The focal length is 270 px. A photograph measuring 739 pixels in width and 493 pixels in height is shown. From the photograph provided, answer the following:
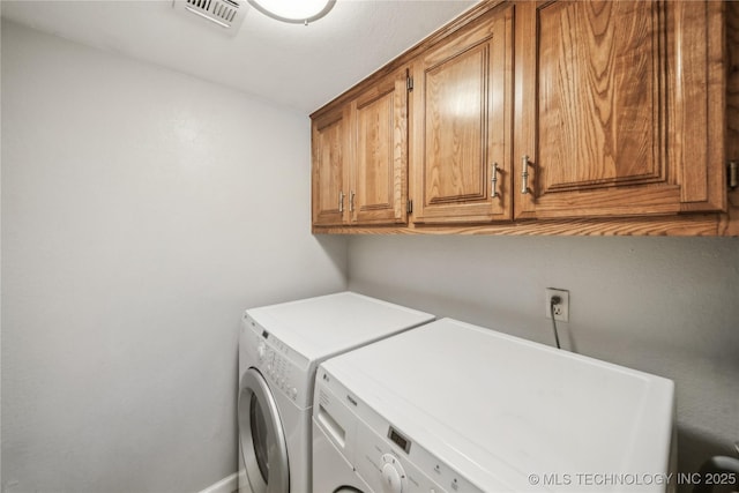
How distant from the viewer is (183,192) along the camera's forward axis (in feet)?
4.32

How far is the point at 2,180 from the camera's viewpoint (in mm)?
962

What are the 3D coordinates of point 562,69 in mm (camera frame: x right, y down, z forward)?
(510, -466, 714)

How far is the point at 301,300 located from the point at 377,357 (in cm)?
86

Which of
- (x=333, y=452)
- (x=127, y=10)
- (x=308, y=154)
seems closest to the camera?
(x=333, y=452)

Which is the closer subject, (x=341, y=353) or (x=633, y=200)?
(x=633, y=200)

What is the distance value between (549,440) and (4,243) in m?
1.79

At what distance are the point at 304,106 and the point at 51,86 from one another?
1028mm

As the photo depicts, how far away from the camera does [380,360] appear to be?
2.95 feet

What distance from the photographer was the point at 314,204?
1.71m

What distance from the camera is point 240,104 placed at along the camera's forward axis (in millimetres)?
1456

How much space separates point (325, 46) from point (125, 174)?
1012 mm

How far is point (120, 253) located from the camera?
117 centimetres

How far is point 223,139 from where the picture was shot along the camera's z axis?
55.6 inches

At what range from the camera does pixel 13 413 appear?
3.28ft

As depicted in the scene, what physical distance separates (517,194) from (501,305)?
568mm

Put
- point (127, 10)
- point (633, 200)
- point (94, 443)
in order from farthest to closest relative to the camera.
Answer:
point (94, 443) → point (127, 10) → point (633, 200)

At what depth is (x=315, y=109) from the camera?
5.37ft

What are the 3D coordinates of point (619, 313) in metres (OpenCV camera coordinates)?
(0.83, 0.22, 0.89)

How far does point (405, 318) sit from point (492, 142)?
85 centimetres

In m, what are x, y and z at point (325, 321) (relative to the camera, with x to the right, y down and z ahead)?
(-0.21, 0.35, 1.28)

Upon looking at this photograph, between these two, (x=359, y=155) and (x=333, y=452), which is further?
(x=359, y=155)

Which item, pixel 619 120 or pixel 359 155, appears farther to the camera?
pixel 359 155
